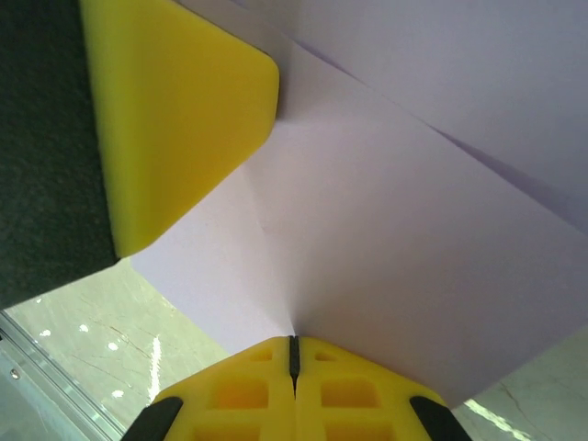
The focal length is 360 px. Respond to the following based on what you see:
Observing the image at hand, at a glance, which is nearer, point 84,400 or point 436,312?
point 436,312

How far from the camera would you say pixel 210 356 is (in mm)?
129

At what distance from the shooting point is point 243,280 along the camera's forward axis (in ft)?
0.335

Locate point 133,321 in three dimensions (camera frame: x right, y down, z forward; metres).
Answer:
(-0.066, 0.042, 0.151)

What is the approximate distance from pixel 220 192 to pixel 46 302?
0.172 m

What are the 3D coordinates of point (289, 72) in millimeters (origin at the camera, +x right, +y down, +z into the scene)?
(0, -29, 70)

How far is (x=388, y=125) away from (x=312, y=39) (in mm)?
21

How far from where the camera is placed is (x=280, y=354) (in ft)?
0.262

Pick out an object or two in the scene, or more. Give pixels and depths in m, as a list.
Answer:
- paper (413, 203): 0.067 m

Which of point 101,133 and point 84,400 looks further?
point 84,400

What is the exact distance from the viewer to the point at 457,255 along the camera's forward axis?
0.218 feet

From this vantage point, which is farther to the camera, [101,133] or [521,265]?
[521,265]

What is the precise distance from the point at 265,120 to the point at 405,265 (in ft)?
0.131

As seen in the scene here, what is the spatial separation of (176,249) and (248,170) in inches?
1.71

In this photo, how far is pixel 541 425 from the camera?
7.1 centimetres

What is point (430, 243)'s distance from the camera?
0.224 ft

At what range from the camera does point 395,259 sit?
2.90 inches

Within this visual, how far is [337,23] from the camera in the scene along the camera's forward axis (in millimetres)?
62
